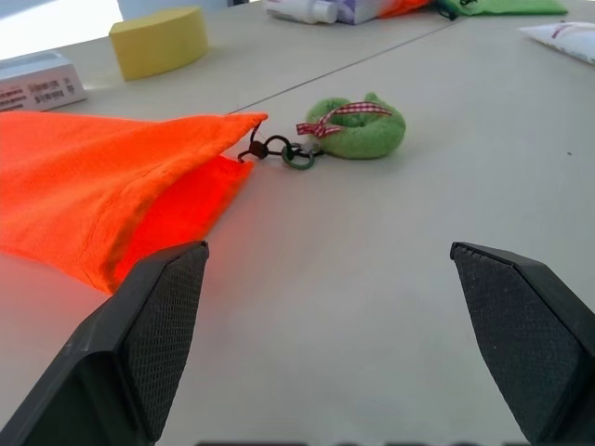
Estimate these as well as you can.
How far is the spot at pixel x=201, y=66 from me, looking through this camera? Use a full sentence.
Measured from the camera, the spot at pixel x=201, y=66 is 43.9 cm away.

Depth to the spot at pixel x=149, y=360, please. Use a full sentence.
Measured from the camera, the spot at pixel x=149, y=360 is 6.8 cm away.

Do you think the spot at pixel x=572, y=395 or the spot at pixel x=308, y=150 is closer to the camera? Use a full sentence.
Between the spot at pixel x=572, y=395 and the spot at pixel x=308, y=150, the one that comes first in depth is the spot at pixel x=572, y=395.

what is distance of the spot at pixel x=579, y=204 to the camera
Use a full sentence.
The spot at pixel x=579, y=204 has a depth from the camera of 19.9 cm.

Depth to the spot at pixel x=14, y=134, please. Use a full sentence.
Along the camera's viewing axis, the spot at pixel x=14, y=134 is 24.2 cm out.

